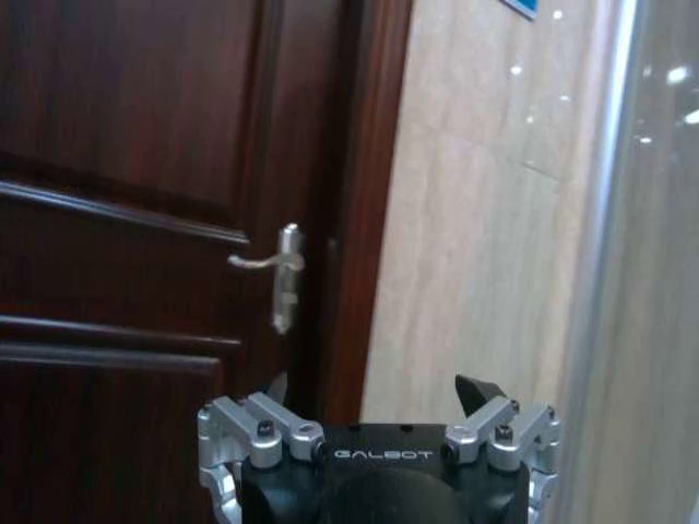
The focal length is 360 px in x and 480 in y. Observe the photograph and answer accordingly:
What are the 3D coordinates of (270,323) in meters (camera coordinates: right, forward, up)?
(-0.156, 0.641, -0.080)

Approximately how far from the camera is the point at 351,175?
586 mm

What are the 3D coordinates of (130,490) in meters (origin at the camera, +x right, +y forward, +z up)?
(-0.373, 0.580, -0.279)

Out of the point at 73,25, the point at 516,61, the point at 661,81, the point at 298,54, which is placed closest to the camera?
the point at 73,25

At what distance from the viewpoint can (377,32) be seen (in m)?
0.57

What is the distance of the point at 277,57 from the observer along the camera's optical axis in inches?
24.48

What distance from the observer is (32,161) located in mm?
500

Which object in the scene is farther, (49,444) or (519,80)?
(519,80)

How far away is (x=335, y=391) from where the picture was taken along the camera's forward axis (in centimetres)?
57.6

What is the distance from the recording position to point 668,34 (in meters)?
0.76

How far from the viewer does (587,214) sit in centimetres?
79.7

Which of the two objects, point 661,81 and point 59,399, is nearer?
point 59,399

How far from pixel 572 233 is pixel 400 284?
0.44m

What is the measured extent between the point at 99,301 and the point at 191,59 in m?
0.32

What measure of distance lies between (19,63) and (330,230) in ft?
1.54

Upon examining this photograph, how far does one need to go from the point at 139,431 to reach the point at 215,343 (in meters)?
0.16

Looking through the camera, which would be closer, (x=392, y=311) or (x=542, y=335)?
(x=392, y=311)

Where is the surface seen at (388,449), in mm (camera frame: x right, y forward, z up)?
(12, 133, -52)

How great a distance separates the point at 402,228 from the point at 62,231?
0.52 metres

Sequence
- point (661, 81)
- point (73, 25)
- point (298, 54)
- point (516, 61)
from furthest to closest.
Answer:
1. point (661, 81)
2. point (516, 61)
3. point (298, 54)
4. point (73, 25)

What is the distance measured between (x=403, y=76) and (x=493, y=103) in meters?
0.21

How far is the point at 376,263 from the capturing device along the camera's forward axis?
58.3 cm

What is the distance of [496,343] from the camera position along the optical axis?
724 mm
